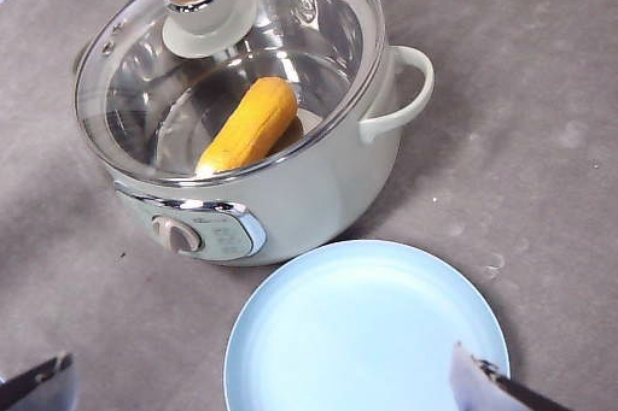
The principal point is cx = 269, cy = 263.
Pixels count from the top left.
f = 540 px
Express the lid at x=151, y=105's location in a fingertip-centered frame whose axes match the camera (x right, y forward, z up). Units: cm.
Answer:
(-10.5, 35.3, 16.7)
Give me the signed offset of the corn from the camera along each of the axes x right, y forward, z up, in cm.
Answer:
(-0.3, 44.1, 12.3)
